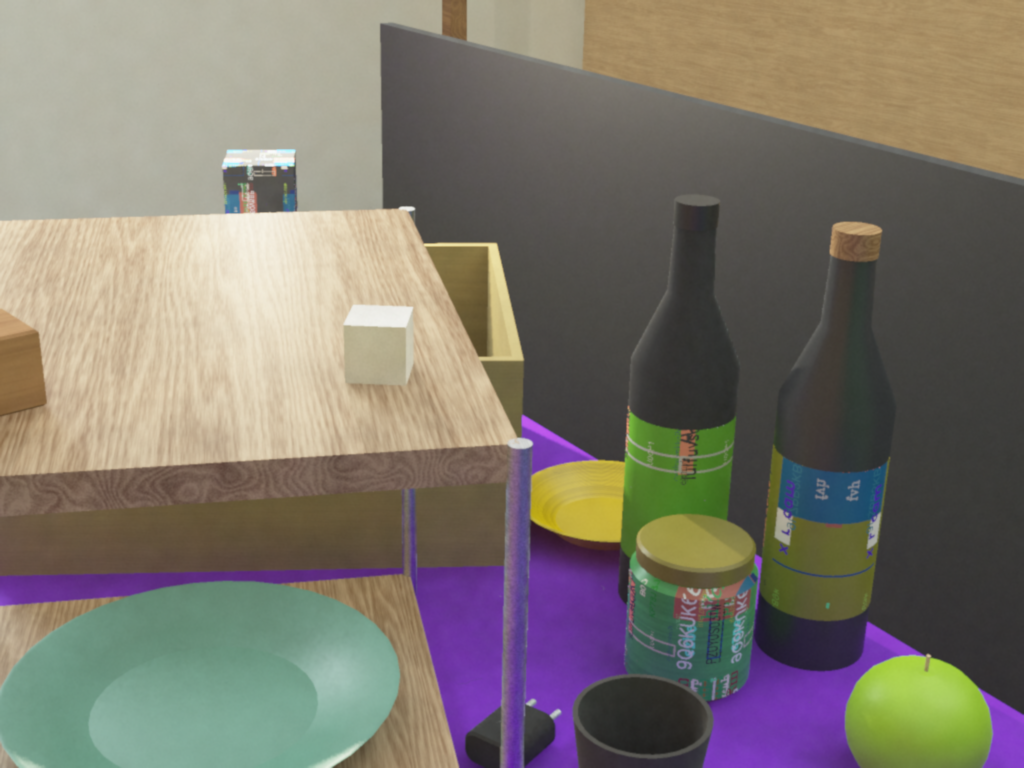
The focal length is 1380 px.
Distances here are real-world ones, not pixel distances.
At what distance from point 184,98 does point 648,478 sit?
3650mm

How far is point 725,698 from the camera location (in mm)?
910

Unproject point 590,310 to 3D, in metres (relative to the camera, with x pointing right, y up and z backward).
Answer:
(0.096, 0.089, -1.682)

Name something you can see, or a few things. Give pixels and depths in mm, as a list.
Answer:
- jar [692,603]: 869 mm

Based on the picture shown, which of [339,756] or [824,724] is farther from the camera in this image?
[824,724]

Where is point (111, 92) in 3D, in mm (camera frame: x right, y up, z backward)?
(-1202, 875, -4148)

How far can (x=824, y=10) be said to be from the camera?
442.9 centimetres

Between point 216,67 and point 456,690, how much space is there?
374.4cm

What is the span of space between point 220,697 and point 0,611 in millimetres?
201

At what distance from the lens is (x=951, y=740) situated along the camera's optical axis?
781mm

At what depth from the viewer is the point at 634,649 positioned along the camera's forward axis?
91.0cm

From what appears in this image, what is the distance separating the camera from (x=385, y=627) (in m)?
0.950

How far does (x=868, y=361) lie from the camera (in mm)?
876

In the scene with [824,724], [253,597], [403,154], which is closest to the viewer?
[824,724]

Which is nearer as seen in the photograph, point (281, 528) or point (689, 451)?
point (689, 451)

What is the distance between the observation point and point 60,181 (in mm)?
4129

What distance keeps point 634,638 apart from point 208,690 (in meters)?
0.275

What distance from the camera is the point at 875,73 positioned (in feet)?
14.226
